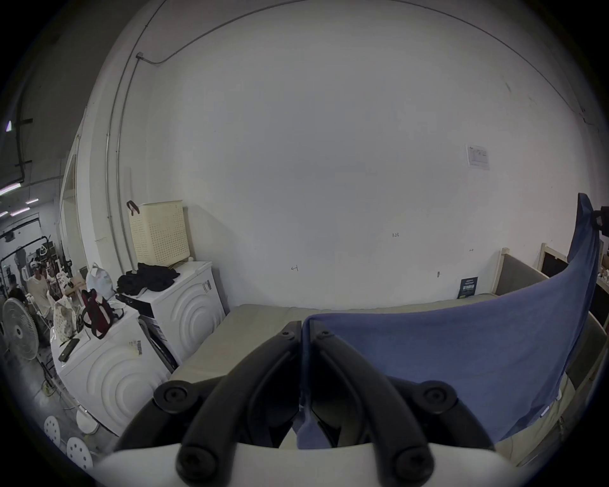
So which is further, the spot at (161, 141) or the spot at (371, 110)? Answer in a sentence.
The spot at (161, 141), it's more distant.
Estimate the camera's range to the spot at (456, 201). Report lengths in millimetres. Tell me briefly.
857 millimeters, roughly.
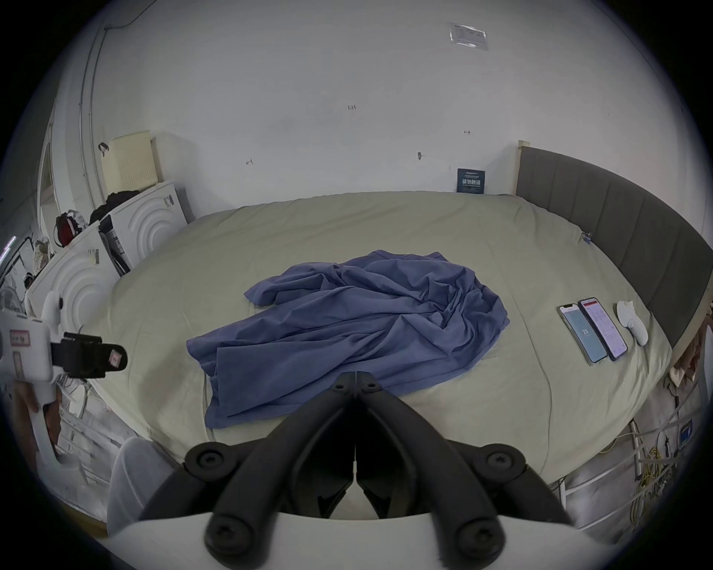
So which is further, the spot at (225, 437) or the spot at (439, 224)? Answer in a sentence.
The spot at (439, 224), it's more distant.
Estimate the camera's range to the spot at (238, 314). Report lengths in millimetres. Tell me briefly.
370 millimeters, roughly.
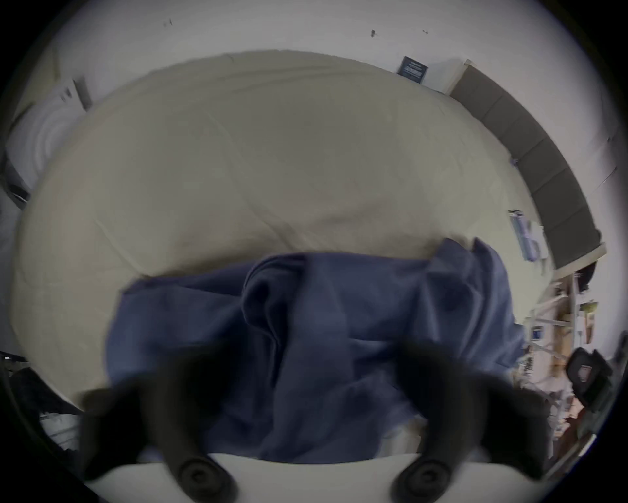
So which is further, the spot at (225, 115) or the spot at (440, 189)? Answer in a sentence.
The spot at (440, 189), it's more distant.
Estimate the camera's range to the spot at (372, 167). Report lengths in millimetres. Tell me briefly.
204 millimeters, roughly.
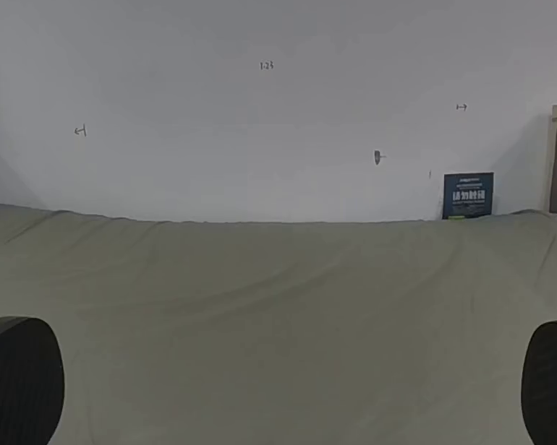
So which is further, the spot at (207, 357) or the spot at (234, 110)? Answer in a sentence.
The spot at (234, 110), it's more distant.
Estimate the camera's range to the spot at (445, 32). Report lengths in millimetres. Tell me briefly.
1101 millimeters, roughly.
